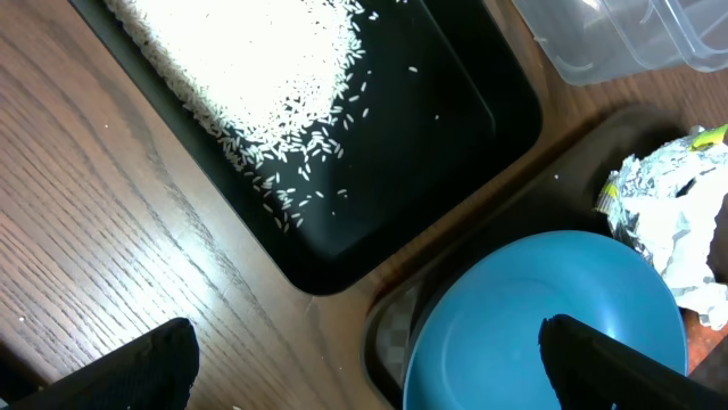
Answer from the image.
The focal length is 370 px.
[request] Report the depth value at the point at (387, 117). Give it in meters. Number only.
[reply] 0.248
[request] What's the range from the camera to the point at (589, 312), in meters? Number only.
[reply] 0.285
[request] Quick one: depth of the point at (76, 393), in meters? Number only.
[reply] 0.063
